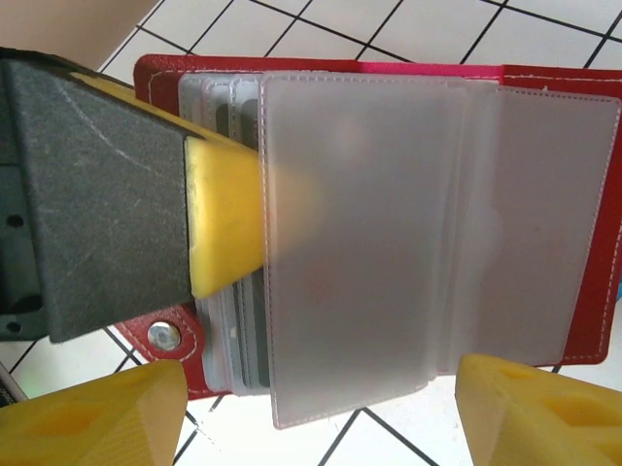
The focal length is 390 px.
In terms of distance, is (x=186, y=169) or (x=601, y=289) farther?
(x=601, y=289)

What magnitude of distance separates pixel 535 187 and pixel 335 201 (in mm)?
66

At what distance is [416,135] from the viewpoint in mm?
100

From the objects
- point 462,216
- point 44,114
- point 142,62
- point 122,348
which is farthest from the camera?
point 122,348

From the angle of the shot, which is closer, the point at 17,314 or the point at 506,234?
the point at 17,314

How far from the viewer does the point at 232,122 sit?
0.095 metres

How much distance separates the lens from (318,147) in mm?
93

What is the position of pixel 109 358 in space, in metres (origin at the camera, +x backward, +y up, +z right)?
(-0.368, -0.118, -0.195)

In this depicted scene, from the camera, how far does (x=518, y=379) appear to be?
0.076 m

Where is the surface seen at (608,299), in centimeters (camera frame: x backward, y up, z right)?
(-13.5, -2.2, 10.6)

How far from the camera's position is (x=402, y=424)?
293 millimetres

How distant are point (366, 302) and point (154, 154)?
6.7cm

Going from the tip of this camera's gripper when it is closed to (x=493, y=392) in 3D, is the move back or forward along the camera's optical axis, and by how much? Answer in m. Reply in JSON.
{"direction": "back", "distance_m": 0.018}

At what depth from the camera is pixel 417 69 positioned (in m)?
0.103

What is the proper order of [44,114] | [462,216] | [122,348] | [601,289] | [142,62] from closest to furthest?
1. [44,114]
2. [142,62]
3. [462,216]
4. [601,289]
5. [122,348]

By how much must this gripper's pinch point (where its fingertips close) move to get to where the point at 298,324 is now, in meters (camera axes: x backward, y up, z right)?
(-0.009, 0.011, -0.005)

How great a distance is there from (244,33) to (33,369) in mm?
438

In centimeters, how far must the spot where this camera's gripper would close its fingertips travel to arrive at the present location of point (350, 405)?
2.8

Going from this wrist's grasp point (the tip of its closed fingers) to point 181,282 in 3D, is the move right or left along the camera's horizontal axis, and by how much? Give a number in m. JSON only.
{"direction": "left", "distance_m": 0.029}

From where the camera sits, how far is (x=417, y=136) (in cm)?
10.0

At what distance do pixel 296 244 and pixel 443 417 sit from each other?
10.15 inches

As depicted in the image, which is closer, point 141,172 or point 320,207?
point 141,172

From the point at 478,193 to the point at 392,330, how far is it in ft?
0.156

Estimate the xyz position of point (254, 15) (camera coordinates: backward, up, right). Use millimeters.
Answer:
(-470, 275, -70)

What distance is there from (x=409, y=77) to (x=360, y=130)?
2.1 centimetres

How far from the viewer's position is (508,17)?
385 mm

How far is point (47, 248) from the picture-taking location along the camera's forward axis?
7.5cm
